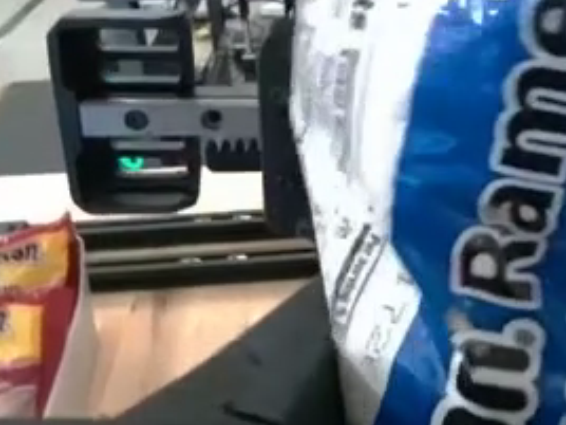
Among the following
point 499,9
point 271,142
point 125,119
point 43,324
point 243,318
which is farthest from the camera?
point 243,318

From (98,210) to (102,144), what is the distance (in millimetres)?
21

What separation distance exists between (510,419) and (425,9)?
0.040 meters

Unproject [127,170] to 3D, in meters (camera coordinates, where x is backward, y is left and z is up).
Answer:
(-0.214, 0.044, 0.013)

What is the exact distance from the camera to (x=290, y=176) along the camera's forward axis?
0.187 meters

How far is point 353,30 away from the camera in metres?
0.077

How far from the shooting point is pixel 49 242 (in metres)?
0.472

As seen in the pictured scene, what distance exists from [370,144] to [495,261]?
0.018 m

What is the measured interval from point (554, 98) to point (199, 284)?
0.527 meters

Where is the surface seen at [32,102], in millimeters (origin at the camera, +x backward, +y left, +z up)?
(-2918, 966, 441)

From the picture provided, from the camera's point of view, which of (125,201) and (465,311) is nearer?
(465,311)

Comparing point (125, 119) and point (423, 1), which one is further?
point (125, 119)

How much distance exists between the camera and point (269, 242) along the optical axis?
0.585 meters

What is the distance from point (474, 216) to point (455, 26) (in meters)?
0.018

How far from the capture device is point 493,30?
59 millimetres

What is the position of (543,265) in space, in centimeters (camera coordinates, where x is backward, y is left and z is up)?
(-6.3, -2.5, -0.5)

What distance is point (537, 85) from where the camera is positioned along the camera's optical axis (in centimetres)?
5.9

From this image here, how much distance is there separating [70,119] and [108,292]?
389 mm

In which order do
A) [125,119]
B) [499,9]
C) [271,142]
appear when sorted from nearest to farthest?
[499,9]
[271,142]
[125,119]

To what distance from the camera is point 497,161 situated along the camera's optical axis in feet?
0.202

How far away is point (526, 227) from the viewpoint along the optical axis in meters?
0.062

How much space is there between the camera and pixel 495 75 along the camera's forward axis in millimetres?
60

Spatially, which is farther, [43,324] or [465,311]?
[43,324]
